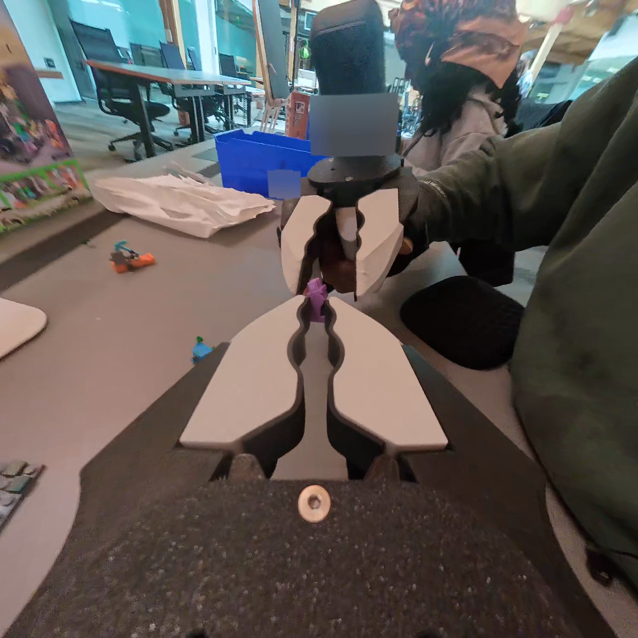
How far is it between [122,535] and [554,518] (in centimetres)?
26.7

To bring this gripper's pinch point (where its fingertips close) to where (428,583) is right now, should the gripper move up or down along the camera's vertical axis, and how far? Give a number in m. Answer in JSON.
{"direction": "down", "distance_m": 0.049}

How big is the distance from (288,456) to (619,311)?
10.33 inches

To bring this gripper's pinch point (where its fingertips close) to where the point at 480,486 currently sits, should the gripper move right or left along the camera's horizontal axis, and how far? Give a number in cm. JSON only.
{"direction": "right", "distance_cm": 3.5}

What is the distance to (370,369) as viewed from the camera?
8.4cm

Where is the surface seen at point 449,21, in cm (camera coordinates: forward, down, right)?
(62.1, -69.0, 30.3)

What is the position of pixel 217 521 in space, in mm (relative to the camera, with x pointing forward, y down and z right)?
(46, 35, -18)

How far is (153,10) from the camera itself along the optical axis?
4196 millimetres

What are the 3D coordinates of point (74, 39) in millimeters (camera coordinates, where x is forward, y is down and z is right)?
(4031, -4216, -3681)

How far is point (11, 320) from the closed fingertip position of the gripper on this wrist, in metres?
0.297

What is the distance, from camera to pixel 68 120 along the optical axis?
11.642 feet

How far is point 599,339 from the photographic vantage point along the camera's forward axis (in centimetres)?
20.1

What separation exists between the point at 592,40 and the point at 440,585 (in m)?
7.596

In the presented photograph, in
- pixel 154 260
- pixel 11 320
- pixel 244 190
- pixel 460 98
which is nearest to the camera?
pixel 11 320

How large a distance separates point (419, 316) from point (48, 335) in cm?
37.4

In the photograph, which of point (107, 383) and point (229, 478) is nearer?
point (229, 478)

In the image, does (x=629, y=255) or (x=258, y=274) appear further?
(x=258, y=274)

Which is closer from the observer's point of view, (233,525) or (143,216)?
(233,525)

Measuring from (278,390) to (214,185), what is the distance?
695mm

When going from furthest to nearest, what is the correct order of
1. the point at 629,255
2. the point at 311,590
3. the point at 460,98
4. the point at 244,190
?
the point at 460,98, the point at 244,190, the point at 629,255, the point at 311,590

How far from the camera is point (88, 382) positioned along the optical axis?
21.5 centimetres

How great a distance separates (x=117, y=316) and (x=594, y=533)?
0.422m

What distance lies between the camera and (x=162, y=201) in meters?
0.428

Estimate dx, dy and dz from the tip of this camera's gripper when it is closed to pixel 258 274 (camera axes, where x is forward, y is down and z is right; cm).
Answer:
(22.0, -5.1, -8.2)

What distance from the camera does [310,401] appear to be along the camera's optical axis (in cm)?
23.2

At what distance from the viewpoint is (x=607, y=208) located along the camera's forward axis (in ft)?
0.782

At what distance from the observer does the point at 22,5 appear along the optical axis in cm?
351.3
